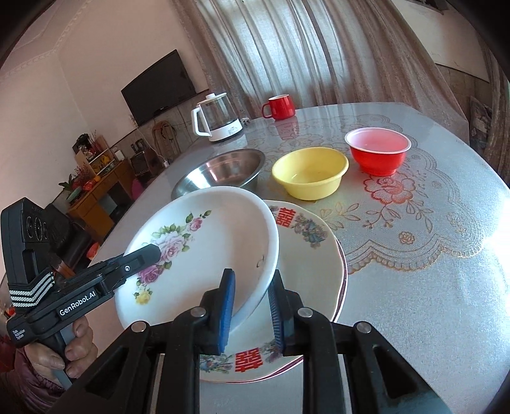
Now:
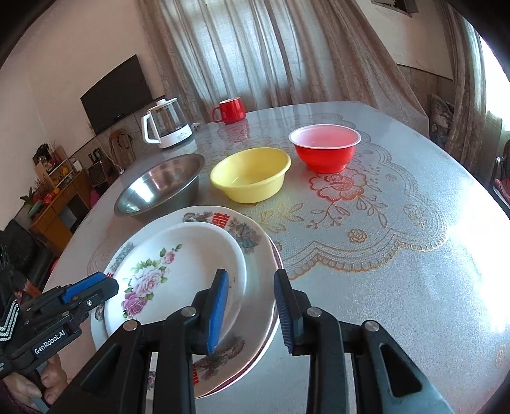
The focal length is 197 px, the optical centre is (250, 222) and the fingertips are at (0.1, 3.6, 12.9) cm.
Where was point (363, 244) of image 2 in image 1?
[411, 246]
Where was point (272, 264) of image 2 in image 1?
[337, 259]
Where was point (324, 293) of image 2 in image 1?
[376, 288]
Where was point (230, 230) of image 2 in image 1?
[296, 225]
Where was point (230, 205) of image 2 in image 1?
[290, 201]
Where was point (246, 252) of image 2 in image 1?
[312, 246]
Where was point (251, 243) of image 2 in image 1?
[317, 238]
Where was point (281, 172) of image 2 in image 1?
[340, 173]
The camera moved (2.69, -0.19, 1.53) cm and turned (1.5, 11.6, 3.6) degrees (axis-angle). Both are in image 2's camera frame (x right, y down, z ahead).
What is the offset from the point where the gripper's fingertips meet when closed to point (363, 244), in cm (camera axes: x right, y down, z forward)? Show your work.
Same point in image 1: (411, 246)
Lens distortion: too large to triangulate
Estimated depth ≈ 17.9 cm
Right of the camera ≈ 11.7 cm
Down from the camera ≈ 2.3 cm
From the fingertips = (right, down, depth) - fingertips = (11.7, 2.3, 17.9) - (0.1, 3.6, 12.9) = (11.6, -1.3, 5.0) cm
Between the fingers? no
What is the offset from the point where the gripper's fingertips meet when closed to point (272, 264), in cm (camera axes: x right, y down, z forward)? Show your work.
Same point in image 1: (337, 259)
Lens distortion: too large to triangulate
Estimated depth ≈ 14.3 cm
Right of the camera = (x - centre x) * depth / focal length = (272 - 250) * 14.3 / 197 = 1.6 cm
Down from the camera = (y - centre y) * depth / focal length = (264 - 222) * 14.3 / 197 = 3.0 cm
From the fingertips = (right, down, depth) - fingertips = (1.6, 3.0, 14.3) - (0.1, 3.6, 12.9) = (1.5, -0.6, 1.4) cm
Between the fingers? maybe
